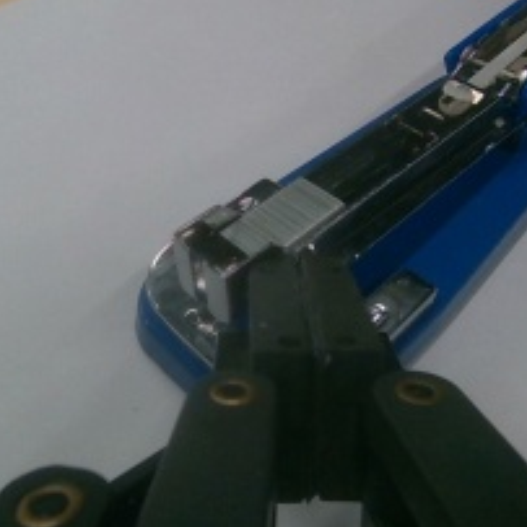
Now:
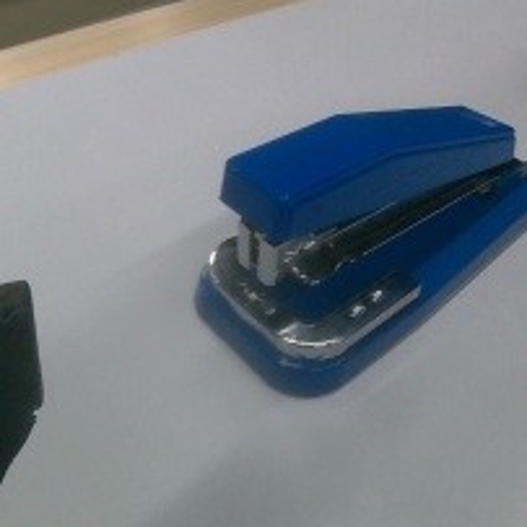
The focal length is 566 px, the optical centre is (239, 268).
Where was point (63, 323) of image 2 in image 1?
out of view
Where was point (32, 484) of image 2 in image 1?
out of view
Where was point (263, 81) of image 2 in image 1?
[215, 12]
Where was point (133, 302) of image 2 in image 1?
[55, 336]
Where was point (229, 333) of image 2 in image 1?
[182, 378]
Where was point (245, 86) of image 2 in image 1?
[192, 21]
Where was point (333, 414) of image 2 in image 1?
hidden
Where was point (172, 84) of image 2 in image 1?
[102, 25]
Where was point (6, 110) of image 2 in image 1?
out of view
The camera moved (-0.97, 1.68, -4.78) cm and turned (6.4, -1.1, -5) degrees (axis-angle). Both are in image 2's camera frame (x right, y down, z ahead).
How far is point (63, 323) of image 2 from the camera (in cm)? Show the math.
In image 1: out of view, so can't triangulate
Estimated depth ≈ 17.7 cm
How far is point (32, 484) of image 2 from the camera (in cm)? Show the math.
In image 1: out of view, so can't triangulate
Estimated depth ≈ 14.0 cm
